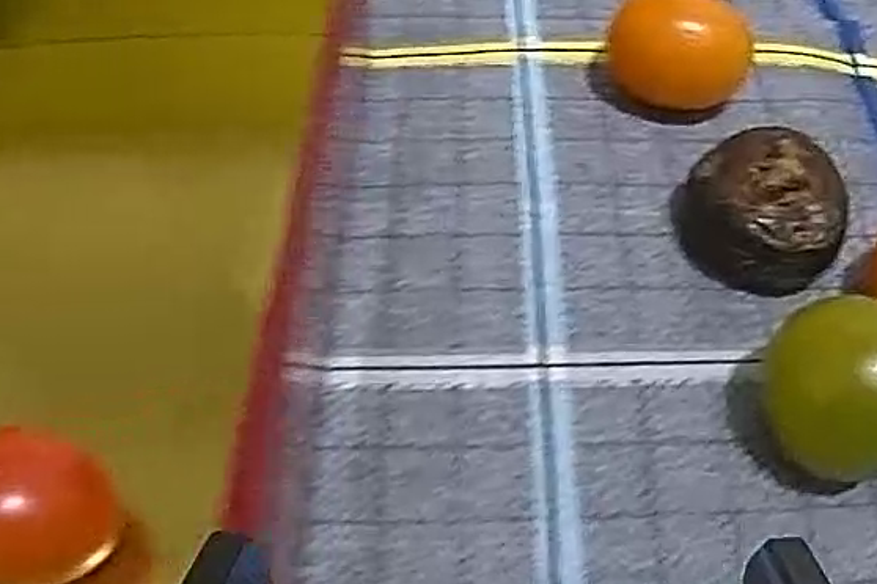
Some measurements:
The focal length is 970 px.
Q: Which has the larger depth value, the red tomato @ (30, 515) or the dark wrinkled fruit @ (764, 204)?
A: The dark wrinkled fruit is more distant.
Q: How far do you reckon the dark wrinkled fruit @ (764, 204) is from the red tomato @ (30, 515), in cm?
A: approx 16.6 cm
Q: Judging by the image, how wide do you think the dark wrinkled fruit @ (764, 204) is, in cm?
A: I'd put it at 3.9 cm.
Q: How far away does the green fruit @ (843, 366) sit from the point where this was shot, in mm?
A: Estimated at 173 mm.
